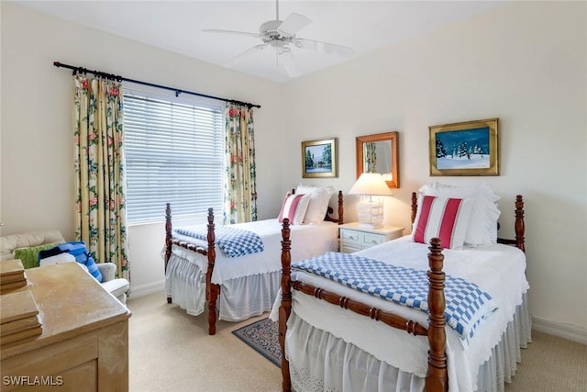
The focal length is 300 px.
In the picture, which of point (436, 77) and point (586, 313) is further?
point (436, 77)

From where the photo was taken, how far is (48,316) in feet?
2.70

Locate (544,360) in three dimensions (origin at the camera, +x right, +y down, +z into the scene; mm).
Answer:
(1824, 1194, 2207)

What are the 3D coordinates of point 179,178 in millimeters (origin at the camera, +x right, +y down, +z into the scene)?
(-1470, -224, 3906)

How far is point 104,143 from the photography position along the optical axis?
3150 mm

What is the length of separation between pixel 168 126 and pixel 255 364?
9.56ft

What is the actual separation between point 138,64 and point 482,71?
143 inches

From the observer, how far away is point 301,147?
15.3 ft

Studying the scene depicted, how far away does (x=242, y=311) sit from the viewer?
290 cm

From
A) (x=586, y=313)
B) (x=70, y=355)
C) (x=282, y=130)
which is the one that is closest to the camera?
(x=70, y=355)

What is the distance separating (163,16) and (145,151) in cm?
147

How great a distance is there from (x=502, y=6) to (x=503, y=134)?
113cm

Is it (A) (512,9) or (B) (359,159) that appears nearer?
(A) (512,9)

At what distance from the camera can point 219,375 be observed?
211cm

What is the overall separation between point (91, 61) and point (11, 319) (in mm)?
3330

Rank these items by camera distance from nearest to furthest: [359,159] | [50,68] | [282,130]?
[50,68], [359,159], [282,130]

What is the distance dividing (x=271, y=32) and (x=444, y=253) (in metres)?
2.08

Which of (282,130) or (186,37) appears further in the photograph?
(282,130)

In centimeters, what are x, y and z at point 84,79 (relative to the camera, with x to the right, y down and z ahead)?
(-209, -117, 304)

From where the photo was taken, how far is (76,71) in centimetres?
302

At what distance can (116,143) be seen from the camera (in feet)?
10.6

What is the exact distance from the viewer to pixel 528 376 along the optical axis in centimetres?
203

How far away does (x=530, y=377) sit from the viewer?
6.61 feet
